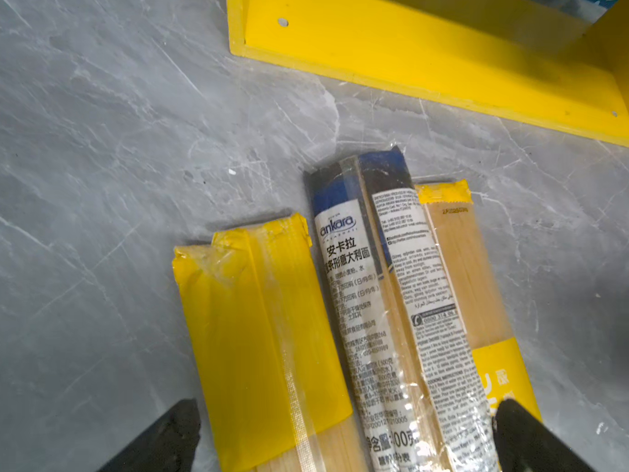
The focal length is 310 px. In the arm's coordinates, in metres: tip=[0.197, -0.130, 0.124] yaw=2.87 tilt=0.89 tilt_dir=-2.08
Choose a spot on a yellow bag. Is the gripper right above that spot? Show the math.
Yellow bag: at (261, 327)
Going straight down, the gripper lands at: (301, 401)
Error right in the picture ≈ -0.026 m
Error up in the picture ≈ 0.037 m
Picture right, in the arm's axes = (cos(yaw), sin(yaw)) = (cos(2.87), sin(2.87)) = (-0.963, 0.268)
Picture up, in the arm's axes = (-sin(yaw), cos(yaw)) = (-0.268, -0.963)
Move = error right × picture right + error up × picture up = -0.026 × (-0.963, 0.268) + 0.037 × (-0.268, -0.963) = (0.015, -0.043) m
Target = tip + move = (0.197, -0.130) + (0.015, -0.043) = (0.212, -0.173) m
Distance to move = √(0.015² + (-0.043)²) = 0.046 m
Lined up (within 0.02 m)? 0.046 ≥ 0.02, so no
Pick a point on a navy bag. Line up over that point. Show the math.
Navy bag: at (384, 298)
Going straight down, the gripper lands at: (301, 401)
Error right in the picture ≈ 0.049 m
Error up in the picture ≈ 0.056 m
Picture right, in the arm's axes = (cos(yaw), sin(yaw)) = (cos(2.87), sin(2.87)) = (-0.963, 0.268)
Picture up, in the arm's axes = (-sin(yaw), cos(yaw)) = (-0.268, -0.963)
Move = error right × picture right + error up × picture up = 0.049 × (-0.963, 0.268) + 0.056 × (-0.268, -0.963) = (-0.062, -0.041) m
Target = tip + move = (0.197, -0.130) + (-0.062, -0.041) = (0.135, -0.171) m
Distance to move = √((-0.062)² + (-0.041)²) = 0.074 m
Already lined up (within 0.02 m)? 0.074 ≥ 0.02, so no
